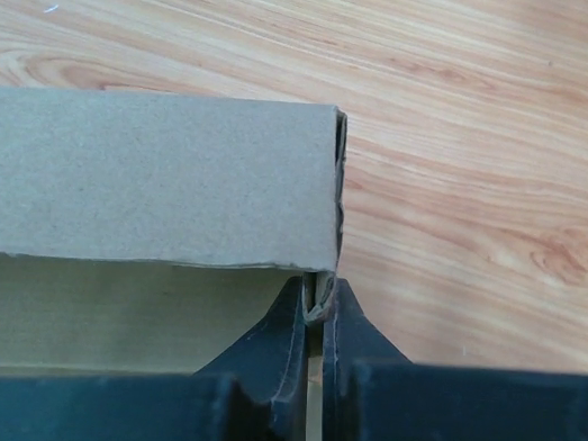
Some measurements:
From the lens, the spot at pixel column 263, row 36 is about 24.7 cm away.
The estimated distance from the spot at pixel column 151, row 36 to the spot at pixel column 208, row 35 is 2.8 cm.
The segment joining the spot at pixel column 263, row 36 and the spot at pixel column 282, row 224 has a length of 17.3 cm.
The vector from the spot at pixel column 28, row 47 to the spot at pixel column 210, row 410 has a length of 25.7 cm.
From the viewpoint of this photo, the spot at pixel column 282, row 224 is 10.2 cm away.
